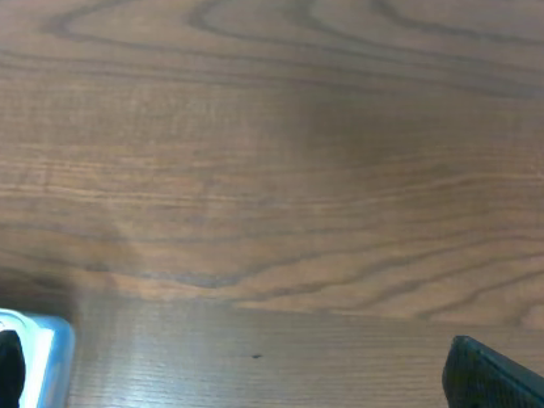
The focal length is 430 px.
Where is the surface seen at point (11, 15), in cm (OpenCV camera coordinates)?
(-24.7, -17.9, 38.2)

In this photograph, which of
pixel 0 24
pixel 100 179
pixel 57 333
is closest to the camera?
pixel 57 333

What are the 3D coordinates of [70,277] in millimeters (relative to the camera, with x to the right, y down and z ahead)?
(-165, 60, 332)

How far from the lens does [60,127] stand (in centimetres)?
36.0

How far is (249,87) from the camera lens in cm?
37.4

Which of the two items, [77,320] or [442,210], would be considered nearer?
[77,320]

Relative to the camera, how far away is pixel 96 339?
322mm

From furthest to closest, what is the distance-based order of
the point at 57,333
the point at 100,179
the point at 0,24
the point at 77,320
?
1. the point at 0,24
2. the point at 100,179
3. the point at 77,320
4. the point at 57,333

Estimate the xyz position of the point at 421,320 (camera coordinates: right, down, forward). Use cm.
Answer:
(11.4, 9.0, 33.5)

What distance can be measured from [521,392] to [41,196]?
1.192 feet

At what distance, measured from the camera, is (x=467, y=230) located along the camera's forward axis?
35.3 centimetres

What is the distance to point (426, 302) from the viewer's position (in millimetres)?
338

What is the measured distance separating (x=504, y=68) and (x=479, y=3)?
0.218ft

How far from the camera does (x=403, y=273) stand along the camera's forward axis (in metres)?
0.343

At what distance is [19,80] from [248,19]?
8.53 inches

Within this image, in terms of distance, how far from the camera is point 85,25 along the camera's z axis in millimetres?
382

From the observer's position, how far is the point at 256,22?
0.388 m

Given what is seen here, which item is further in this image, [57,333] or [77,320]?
[77,320]

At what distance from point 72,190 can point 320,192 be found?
0.209 meters

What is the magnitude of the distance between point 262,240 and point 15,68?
0.276m

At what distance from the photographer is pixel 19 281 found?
0.329 m

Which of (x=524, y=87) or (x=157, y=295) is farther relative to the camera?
(x=524, y=87)

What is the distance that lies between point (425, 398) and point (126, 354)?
0.749 feet
